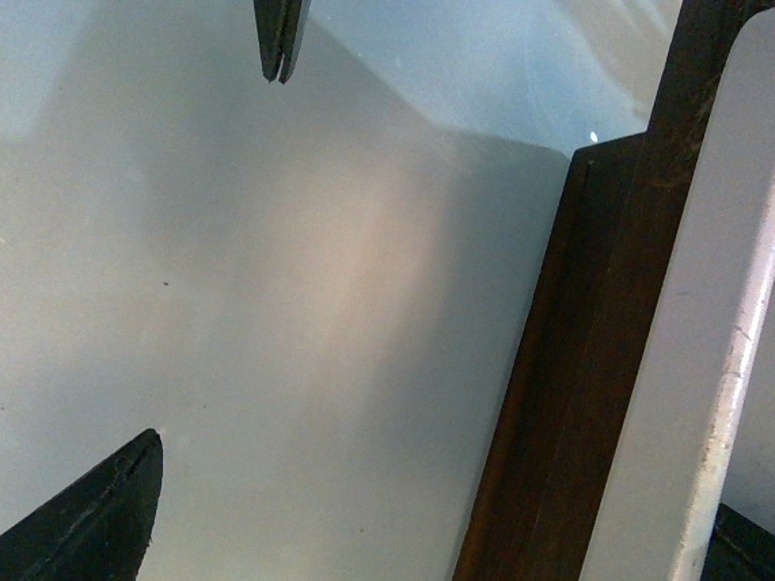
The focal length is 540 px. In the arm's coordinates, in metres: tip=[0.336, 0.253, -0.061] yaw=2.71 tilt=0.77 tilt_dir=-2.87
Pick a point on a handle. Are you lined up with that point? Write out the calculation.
Handle: pixel (707, 409)
Where the gripper would land if lowered vertically: (168, 375)
Offset right in the picture: about 0.027 m
Offset up in the picture: about 0.013 m, ignoring height (the point only appears below the landing spot because of the viewpoint)
Picture right, in the arm's axes = (cos(yaw), sin(yaw)) = (cos(2.71), sin(2.71)) = (-0.908, 0.418)
Picture up, in the arm's axes = (-sin(yaw), cos(yaw)) = (-0.418, -0.908)
Move = offset right * picture right + offset up * picture up = 0.027 * (-0.908, 0.418) + 0.013 * (-0.418, -0.908) = (-0.030, -0.001) m
Target = tip + move = (0.336, 0.253) + (-0.030, -0.001) = (0.306, 0.252) m
Distance to move = sqrt((-0.030)^2 + (-0.001)^2) = 0.030 m
Lined up (within 0.02 m)? 0.030 >= 0.02, so no
